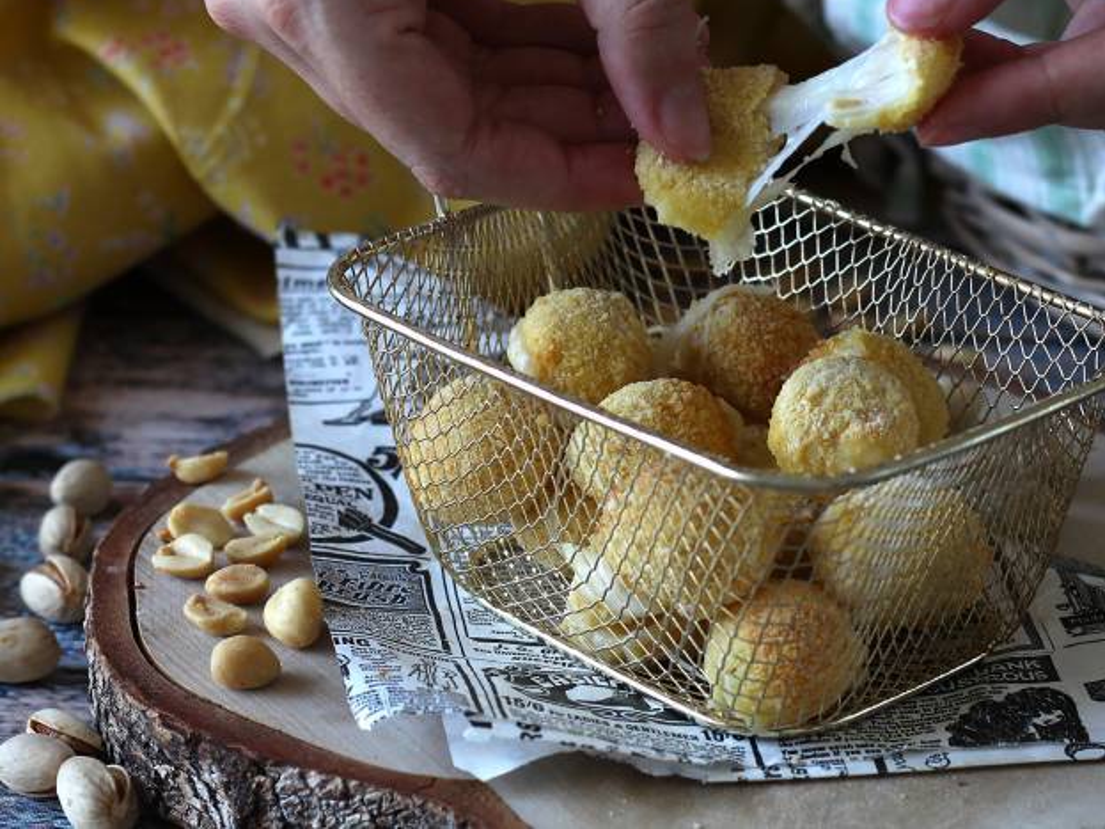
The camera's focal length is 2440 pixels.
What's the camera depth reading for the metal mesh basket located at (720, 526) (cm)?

The camera depth at the metal mesh basket located at (720, 526) is 47.0cm.

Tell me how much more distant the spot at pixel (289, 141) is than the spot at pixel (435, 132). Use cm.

The extra depth of the spot at pixel (289, 141) over the spot at pixel (435, 132) is 21.2cm.

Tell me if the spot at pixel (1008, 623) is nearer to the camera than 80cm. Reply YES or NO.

YES

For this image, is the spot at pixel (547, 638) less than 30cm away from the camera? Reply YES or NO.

NO

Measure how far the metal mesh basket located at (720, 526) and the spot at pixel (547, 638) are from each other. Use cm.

The metal mesh basket located at (720, 526) and the spot at pixel (547, 638) sit about 6.1cm from each other.

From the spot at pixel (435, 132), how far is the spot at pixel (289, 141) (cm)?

The vector from the spot at pixel (435, 132) to the spot at pixel (289, 141) has a length of 22.2cm.

